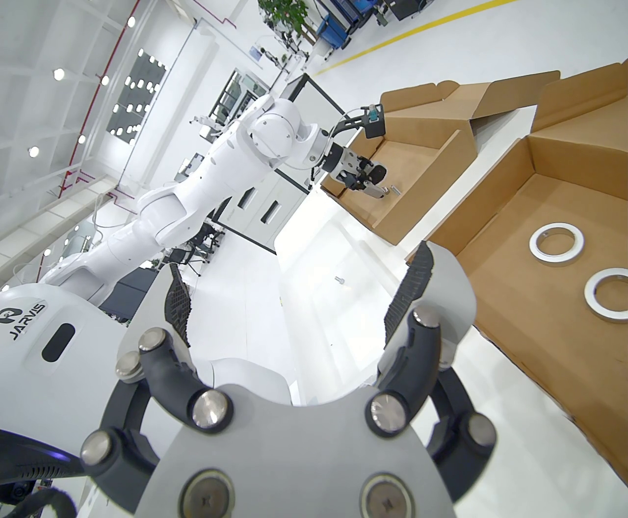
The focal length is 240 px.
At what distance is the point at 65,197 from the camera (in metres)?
4.59

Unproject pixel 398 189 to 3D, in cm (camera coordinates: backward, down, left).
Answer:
(-50.6, -13.6, -21.0)

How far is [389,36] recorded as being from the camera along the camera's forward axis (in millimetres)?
2901

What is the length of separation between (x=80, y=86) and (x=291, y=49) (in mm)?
3901

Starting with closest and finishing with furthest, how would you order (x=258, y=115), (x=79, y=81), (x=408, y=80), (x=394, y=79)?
(x=258, y=115)
(x=408, y=80)
(x=394, y=79)
(x=79, y=81)

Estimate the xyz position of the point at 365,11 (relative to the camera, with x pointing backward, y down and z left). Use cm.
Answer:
(-378.5, -420.0, -112.3)

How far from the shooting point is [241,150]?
16.40 inches

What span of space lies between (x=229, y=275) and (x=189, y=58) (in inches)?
174.81

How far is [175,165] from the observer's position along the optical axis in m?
5.23

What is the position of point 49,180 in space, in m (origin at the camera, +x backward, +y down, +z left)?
(-4.244, -1.381, 4.824)

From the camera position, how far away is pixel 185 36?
4283 millimetres

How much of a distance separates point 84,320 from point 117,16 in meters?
5.99

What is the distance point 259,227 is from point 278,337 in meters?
0.96

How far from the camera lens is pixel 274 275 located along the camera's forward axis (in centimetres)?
232.5

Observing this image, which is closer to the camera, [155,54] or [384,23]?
[384,23]

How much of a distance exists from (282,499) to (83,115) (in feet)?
21.56

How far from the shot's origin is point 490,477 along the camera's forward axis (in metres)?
0.20

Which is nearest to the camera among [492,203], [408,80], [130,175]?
[492,203]

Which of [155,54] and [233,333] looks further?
[155,54]

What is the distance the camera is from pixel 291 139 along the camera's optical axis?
1.362 ft

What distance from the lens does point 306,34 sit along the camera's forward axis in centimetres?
405.5

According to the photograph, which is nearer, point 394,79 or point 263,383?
point 263,383

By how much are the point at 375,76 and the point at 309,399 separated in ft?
11.26
